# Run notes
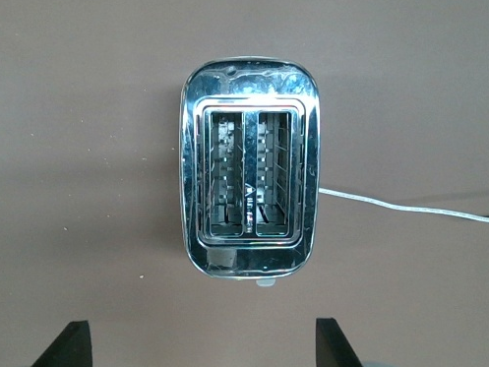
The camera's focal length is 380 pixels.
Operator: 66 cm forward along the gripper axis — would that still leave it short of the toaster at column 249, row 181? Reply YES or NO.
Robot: NO.
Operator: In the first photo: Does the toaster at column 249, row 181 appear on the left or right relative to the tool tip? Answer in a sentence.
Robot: That's right.
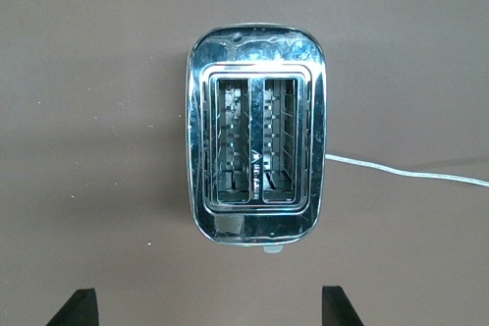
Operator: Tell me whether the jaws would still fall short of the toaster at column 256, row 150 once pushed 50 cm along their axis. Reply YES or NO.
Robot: NO.
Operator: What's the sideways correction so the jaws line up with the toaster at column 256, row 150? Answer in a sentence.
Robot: I'd say 3.6 cm to the right.
